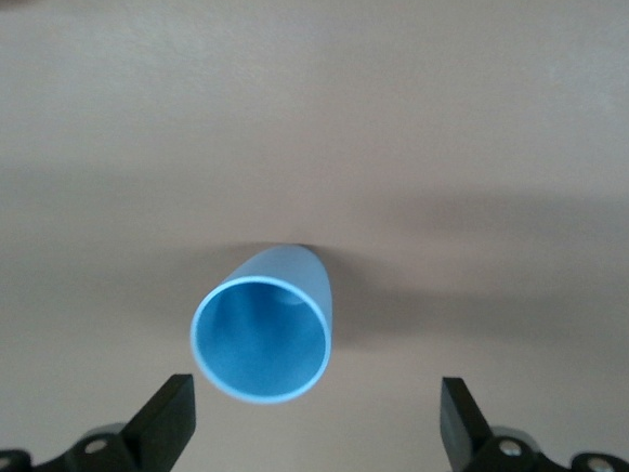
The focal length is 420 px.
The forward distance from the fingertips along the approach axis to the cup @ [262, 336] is 133 mm.
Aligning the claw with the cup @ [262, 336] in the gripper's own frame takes 50 mm to the left and 28 mm down.
